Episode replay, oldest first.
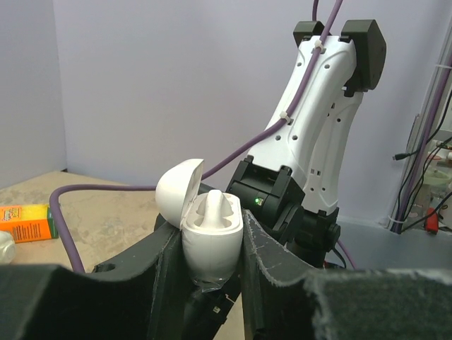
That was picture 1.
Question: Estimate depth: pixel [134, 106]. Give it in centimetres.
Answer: 81.9

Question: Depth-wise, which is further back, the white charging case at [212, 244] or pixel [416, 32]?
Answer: pixel [416, 32]

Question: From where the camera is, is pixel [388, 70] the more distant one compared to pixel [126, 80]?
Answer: No

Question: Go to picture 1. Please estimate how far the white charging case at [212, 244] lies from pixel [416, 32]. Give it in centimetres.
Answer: 75.1

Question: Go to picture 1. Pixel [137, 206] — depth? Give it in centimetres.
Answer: 71.9

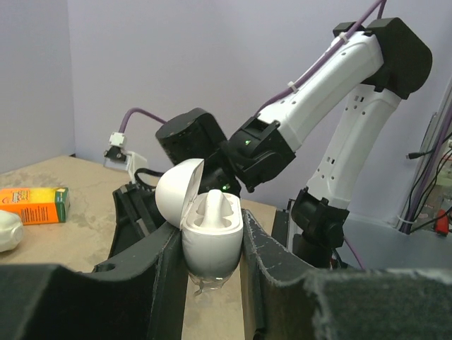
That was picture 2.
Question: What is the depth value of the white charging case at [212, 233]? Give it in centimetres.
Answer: 9.7

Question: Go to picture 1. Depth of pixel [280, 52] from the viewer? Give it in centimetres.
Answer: 68.8

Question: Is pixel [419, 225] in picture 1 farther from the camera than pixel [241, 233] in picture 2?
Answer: Yes

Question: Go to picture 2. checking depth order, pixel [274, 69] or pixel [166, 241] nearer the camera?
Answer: pixel [166, 241]

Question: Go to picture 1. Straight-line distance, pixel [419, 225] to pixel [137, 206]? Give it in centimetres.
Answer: 76.0

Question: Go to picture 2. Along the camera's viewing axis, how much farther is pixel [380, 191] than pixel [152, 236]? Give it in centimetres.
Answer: 62.5

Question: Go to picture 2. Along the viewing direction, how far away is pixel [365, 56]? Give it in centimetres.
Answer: 35.9

